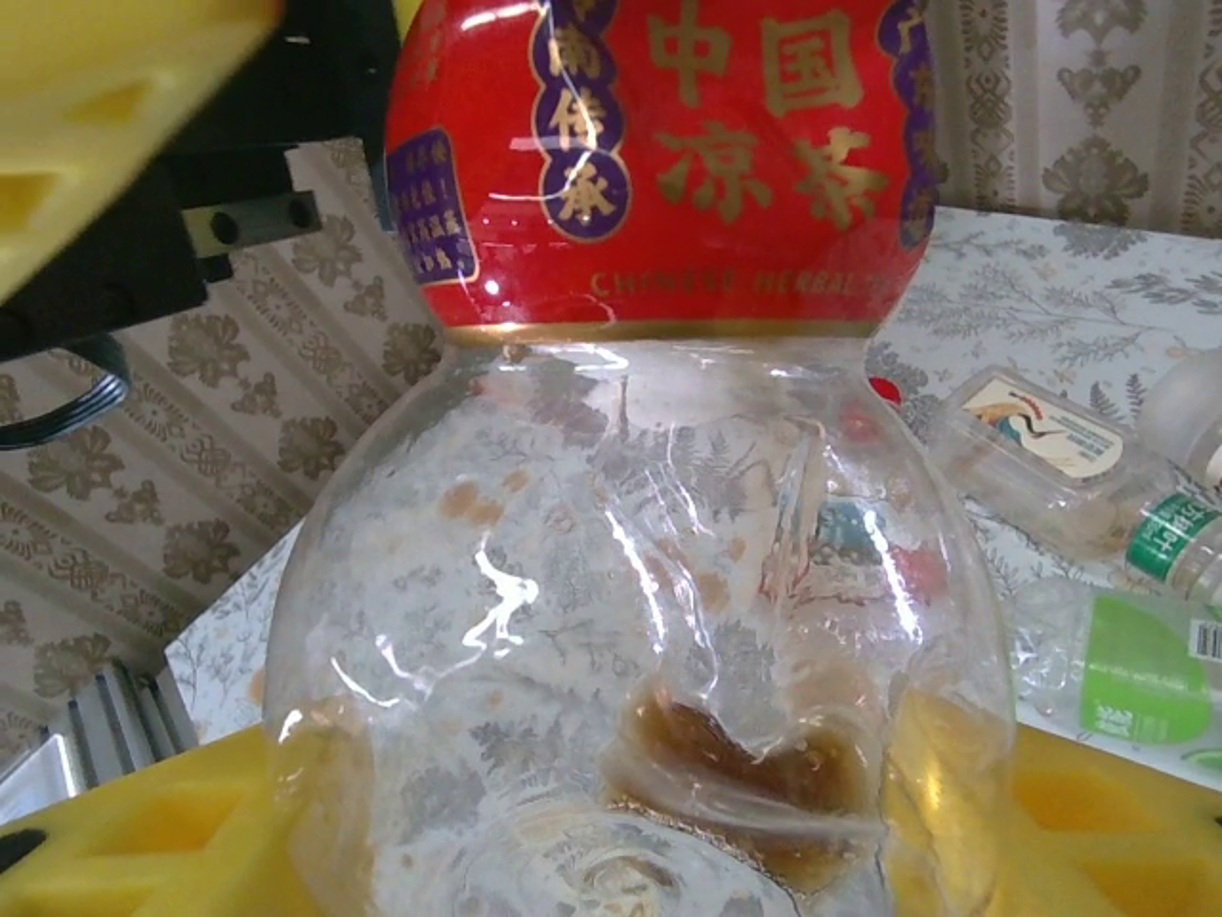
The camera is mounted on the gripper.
With the red label near (621, 161) as the reference, the white label near (1066, 440) lies to the right in the picture.
Since the green label near (1142, 686) won't move, the red label near (621, 161) must go to the right in the image to meet it.
Looking at the image, the white label near (1066, 440) is positioned relative to the green label near (1142, 686) in this vertical direction: up.
